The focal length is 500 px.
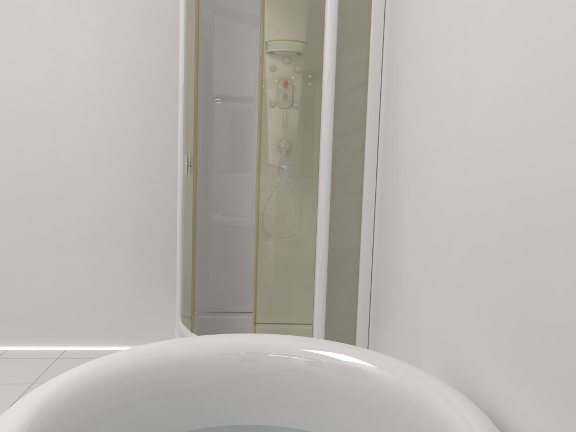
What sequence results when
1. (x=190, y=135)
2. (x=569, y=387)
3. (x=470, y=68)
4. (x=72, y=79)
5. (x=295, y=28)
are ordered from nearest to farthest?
(x=569, y=387) < (x=470, y=68) < (x=295, y=28) < (x=190, y=135) < (x=72, y=79)

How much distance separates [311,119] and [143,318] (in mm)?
1688

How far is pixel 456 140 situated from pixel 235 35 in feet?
6.19

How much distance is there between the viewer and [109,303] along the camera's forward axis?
9.75 feet

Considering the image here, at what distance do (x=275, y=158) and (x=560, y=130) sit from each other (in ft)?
4.31

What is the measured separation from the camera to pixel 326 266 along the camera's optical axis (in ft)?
6.94

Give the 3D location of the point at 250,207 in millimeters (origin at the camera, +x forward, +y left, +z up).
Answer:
(2960, 225, 52)

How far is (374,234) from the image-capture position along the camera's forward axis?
7.07ft

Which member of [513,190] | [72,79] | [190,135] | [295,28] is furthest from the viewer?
[72,79]

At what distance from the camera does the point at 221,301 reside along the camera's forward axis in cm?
300

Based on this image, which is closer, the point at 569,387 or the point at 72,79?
the point at 569,387

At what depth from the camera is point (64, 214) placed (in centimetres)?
290

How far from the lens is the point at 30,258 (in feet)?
9.54

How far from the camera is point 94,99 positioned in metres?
2.85

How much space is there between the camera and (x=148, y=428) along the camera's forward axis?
1.22m

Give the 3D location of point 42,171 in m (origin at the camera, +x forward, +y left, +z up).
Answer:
(2.87, 1.41, 0.25)

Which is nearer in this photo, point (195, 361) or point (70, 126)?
point (195, 361)

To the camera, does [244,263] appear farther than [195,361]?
Yes

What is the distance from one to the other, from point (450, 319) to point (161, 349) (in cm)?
77

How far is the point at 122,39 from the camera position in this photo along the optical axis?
2831mm

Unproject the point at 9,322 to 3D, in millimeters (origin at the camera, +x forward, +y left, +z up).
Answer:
(2937, 1641, -624)

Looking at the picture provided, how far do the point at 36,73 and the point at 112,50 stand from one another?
0.45 m

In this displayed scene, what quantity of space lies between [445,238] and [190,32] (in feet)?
5.31
